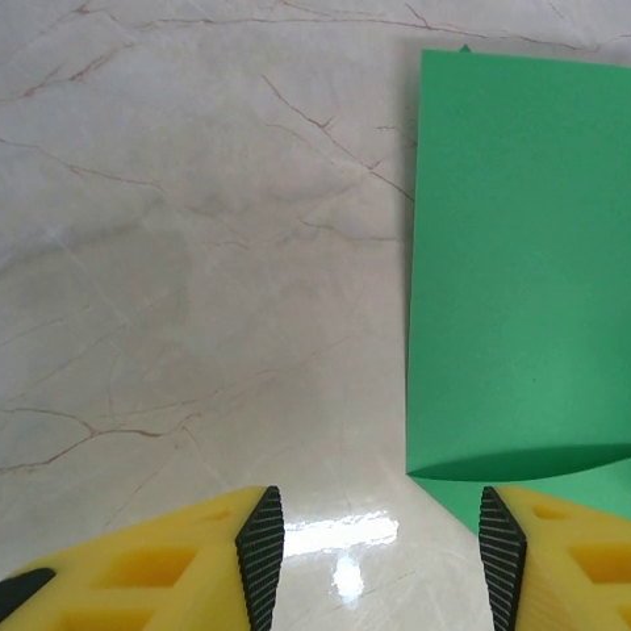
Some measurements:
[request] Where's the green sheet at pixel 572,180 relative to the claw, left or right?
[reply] Should be right.
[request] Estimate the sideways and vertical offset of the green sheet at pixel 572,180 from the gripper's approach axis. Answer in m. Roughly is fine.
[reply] Move 0.05 m to the right and 0.04 m up.
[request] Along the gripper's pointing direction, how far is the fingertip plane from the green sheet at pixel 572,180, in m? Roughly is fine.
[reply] 0.07 m more.
